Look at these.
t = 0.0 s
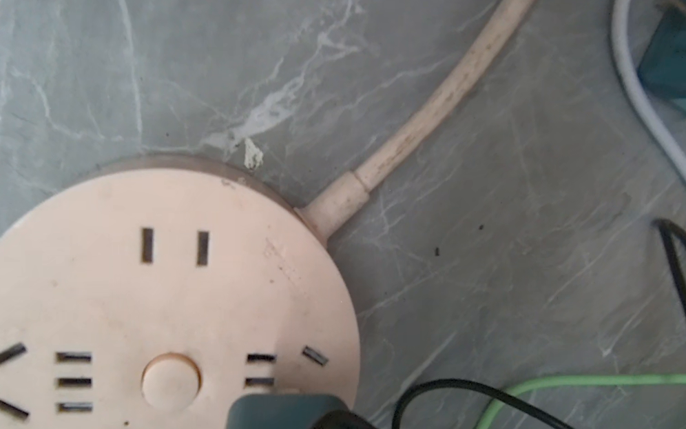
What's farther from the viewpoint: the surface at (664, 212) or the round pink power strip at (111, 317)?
the surface at (664, 212)

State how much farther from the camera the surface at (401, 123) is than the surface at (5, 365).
5.0 centimeters

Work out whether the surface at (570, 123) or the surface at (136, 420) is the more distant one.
the surface at (570, 123)

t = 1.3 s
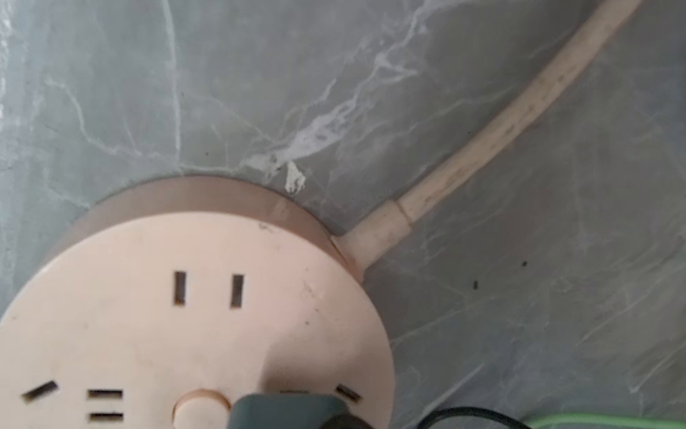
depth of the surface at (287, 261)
10.2 centimeters

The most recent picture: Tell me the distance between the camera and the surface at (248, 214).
10.0 centimeters

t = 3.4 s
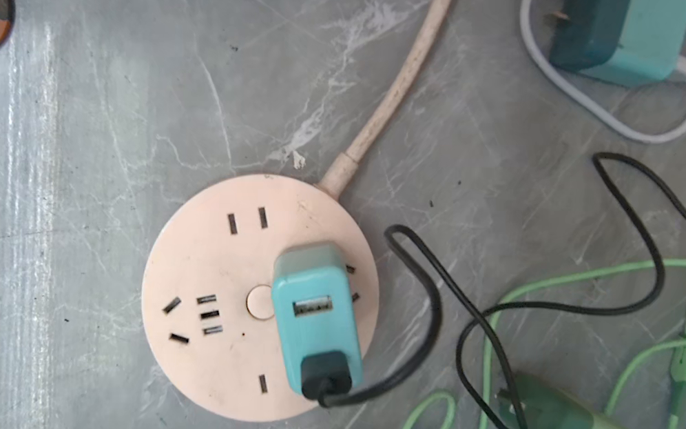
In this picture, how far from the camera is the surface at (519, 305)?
24.4 centimeters

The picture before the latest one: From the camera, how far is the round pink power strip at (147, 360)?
10.0 centimeters

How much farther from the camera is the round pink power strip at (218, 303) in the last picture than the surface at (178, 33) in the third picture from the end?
6.2 centimeters

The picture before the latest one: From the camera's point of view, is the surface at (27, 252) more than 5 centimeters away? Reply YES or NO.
YES

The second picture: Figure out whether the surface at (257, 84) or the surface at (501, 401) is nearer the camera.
the surface at (257, 84)

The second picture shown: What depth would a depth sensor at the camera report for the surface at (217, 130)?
11.9 centimeters

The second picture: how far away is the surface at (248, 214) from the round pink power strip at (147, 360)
3.9 centimeters

